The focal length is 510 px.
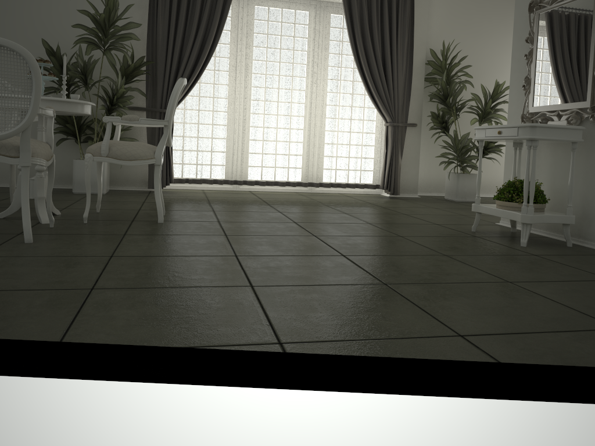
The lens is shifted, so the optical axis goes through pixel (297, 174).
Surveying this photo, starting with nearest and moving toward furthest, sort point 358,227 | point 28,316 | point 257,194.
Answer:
1. point 28,316
2. point 358,227
3. point 257,194

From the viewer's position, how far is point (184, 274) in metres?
2.24

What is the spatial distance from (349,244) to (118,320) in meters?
1.75

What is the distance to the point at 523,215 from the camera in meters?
3.35

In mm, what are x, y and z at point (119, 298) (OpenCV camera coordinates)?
(-647, 449, 1863)

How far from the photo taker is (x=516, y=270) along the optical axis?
2.63 m

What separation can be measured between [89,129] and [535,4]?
4.46 metres

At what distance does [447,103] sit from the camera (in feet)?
21.0

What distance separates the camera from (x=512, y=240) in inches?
142

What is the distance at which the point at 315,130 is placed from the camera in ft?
21.2

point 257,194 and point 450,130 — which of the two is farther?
point 450,130

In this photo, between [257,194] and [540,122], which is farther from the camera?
[257,194]

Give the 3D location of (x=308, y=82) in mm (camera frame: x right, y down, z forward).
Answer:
(141, -1154, 6403)

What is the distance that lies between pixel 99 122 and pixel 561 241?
4640 millimetres

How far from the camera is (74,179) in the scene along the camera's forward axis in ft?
17.5

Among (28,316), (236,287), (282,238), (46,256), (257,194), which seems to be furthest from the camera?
(257,194)

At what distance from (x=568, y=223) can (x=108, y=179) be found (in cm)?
448

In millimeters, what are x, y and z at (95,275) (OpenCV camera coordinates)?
(-852, 425, 2158)

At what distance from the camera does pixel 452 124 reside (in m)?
7.24

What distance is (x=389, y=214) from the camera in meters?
4.77

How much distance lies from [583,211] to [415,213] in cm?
165

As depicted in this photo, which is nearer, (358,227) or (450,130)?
(358,227)

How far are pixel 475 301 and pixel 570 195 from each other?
5.91 ft
